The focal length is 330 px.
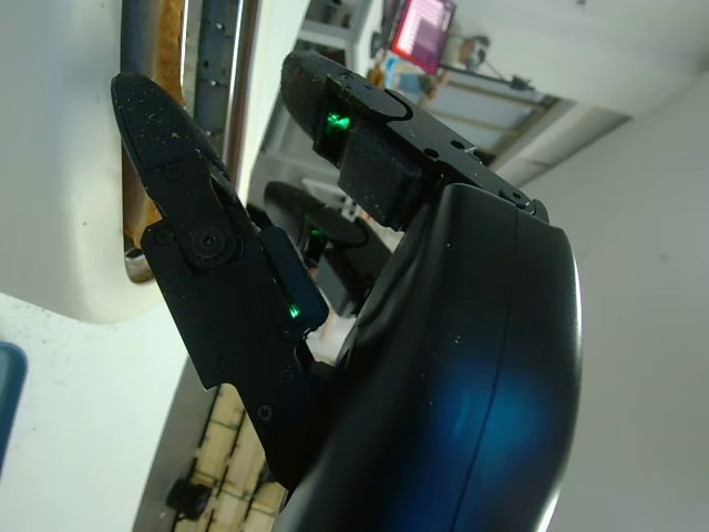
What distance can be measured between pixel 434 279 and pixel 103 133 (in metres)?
0.114

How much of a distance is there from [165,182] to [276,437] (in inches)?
2.39

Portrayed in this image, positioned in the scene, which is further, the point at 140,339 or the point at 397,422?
the point at 140,339

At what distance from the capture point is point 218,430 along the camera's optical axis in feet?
10.408

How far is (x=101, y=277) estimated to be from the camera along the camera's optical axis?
124 millimetres

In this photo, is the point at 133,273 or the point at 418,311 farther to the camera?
the point at 133,273

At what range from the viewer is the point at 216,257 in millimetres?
73

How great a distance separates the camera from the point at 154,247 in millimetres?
74

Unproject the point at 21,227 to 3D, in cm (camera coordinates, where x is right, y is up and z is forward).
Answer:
(-10.8, 1.1, 10.9)

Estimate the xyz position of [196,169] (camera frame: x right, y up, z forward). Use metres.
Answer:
(-0.034, 0.021, 0.077)

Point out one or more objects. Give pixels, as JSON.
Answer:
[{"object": "toast", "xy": [170, 45]}]

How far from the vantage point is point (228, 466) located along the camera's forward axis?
126.20 inches

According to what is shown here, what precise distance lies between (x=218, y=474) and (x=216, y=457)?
184 millimetres

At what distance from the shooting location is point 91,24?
0.092m

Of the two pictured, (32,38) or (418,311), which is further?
(32,38)

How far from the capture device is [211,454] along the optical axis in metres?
3.187

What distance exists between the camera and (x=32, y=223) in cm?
10.8

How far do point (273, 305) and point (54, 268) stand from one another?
3.81 inches
